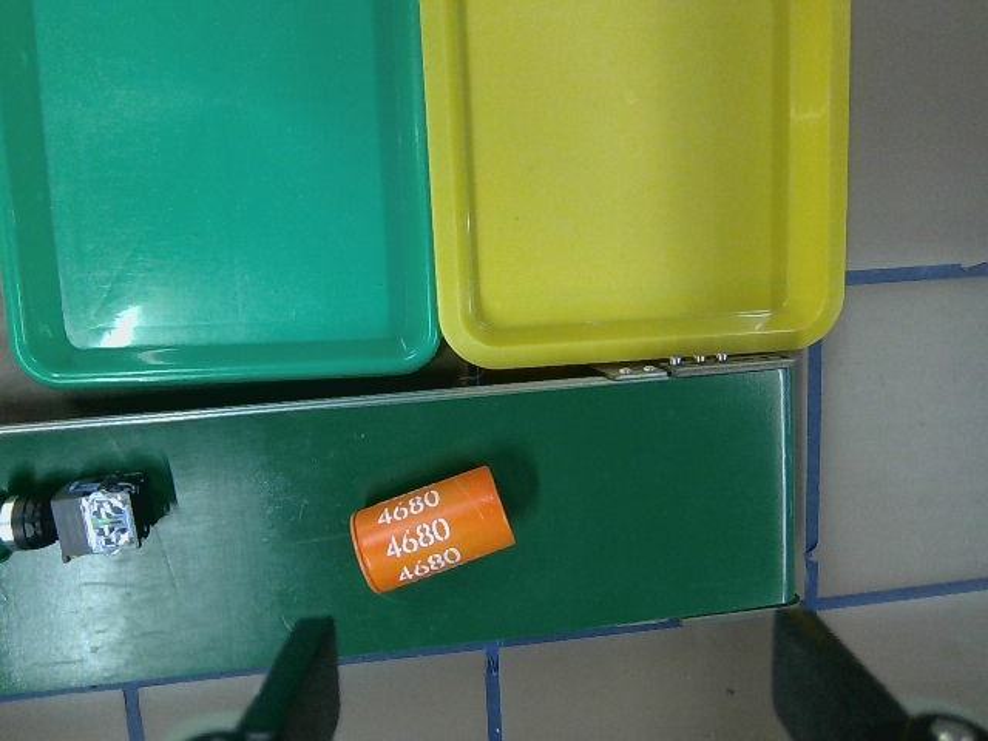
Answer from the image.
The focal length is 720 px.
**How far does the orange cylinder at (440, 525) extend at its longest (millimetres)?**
81 millimetres.

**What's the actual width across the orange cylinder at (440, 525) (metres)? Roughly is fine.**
0.05 metres.

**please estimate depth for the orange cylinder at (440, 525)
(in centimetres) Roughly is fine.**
38 centimetres.

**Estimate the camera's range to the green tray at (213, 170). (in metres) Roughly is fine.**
0.44 metres.

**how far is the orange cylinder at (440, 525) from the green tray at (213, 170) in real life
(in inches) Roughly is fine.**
10 inches.

